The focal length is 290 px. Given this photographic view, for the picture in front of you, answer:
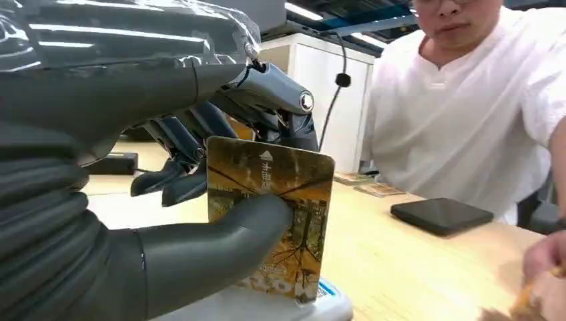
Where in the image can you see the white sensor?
(279,305)

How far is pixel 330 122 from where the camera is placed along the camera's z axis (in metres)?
0.557

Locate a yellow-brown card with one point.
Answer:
[308, 182]

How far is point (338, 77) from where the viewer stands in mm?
523
